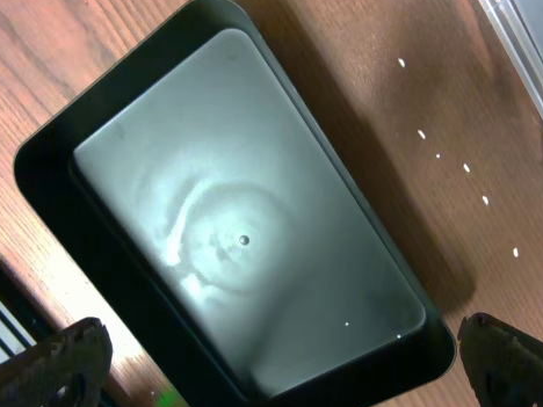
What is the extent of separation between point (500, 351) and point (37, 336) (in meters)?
0.351

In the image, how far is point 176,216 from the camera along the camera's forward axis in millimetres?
280

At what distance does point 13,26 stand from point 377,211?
0.286 m

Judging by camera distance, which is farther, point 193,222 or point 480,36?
point 193,222

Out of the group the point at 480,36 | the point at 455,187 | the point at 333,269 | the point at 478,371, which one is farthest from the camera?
the point at 333,269

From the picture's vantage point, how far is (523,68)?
0.720ft

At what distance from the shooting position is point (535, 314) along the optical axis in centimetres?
25.8

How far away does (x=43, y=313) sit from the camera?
1.074 ft

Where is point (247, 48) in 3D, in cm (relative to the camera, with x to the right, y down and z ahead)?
(-1.5, -9.9, 24.0)

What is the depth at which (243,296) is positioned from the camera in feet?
0.945

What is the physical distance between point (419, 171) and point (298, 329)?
14.7 cm

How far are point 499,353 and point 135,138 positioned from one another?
0.254m

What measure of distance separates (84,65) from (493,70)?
0.270 meters

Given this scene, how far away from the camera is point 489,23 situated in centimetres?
21.8

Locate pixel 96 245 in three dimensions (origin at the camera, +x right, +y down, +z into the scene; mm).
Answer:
(-127, 30, 276)

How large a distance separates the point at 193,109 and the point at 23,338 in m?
0.238

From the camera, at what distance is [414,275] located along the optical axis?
24.2cm

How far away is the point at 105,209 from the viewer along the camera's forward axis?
0.948 feet

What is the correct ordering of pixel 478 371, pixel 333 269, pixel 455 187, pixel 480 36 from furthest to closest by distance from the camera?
1. pixel 333 269
2. pixel 455 187
3. pixel 480 36
4. pixel 478 371

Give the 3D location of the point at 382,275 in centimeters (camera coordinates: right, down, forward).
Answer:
(7.9, 5.1, 26.5)

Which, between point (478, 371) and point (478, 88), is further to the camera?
point (478, 88)

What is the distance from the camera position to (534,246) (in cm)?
24.6

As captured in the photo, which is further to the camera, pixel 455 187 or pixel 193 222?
pixel 193 222
